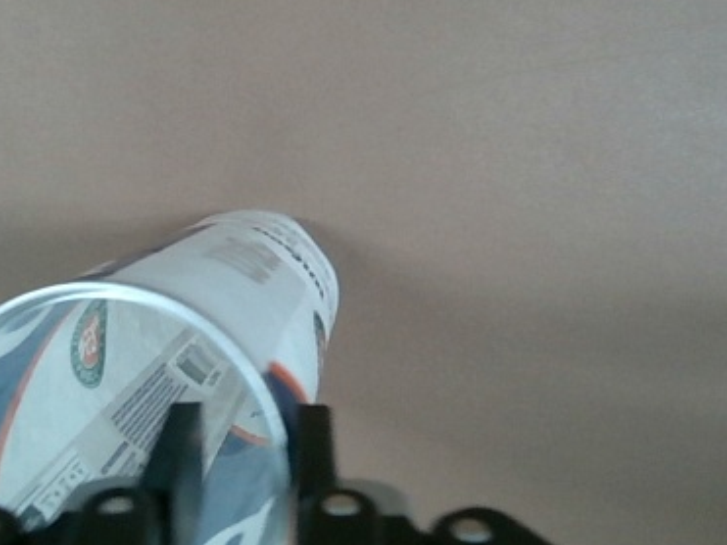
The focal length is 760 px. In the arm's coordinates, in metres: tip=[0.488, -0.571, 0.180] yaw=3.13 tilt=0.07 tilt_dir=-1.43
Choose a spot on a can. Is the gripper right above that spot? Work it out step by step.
Can: pixel (249, 271)
Spot straight below the gripper: (258, 418)
Error right in the picture ≈ -0.001 m
Error up in the picture ≈ 0.041 m
Picture right, in the arm's axes = (cos(yaw), sin(yaw)) = (cos(3.13), sin(3.13)) = (-1.000, 0.012)
Picture up, in the arm's axes = (-sin(yaw), cos(yaw)) = (-0.012, -1.000)
Move = error right × picture right + error up × picture up = -0.001 × (-1.000, 0.012) + 0.041 × (-0.012, -1.000) = (0.001, -0.041) m
Goal = tip + move = (0.488, -0.571) + (0.001, -0.041) = (0.489, -0.612) m
Length of the move = √(0.001² + (-0.041)²) = 0.041 m
Lined up (within 0.02 m)? 0.041 ≥ 0.02, so no
